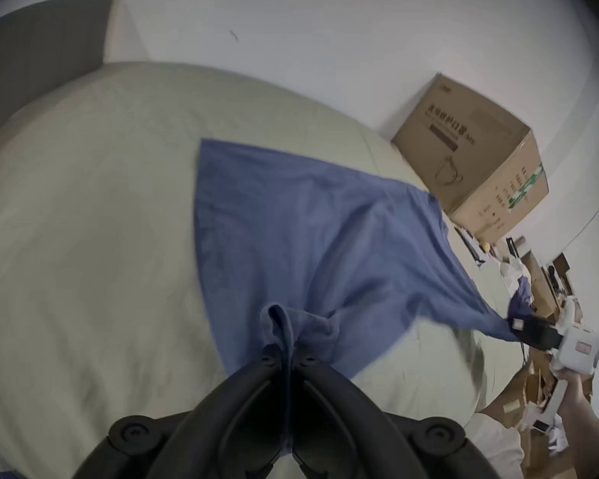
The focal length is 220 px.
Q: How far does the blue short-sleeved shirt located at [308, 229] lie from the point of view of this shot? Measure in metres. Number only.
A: 0.264
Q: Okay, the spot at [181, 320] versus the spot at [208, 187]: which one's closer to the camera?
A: spot at [181, 320]
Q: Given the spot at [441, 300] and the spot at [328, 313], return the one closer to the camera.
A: spot at [328, 313]
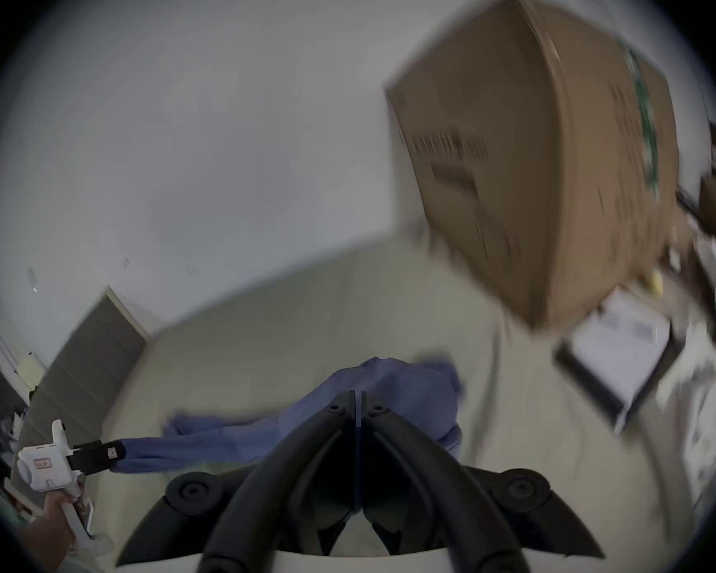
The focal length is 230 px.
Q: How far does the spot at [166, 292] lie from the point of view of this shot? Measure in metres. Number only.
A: 0.836
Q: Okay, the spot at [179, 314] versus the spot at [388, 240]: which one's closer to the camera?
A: spot at [388, 240]
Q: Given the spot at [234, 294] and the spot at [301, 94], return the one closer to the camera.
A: spot at [301, 94]
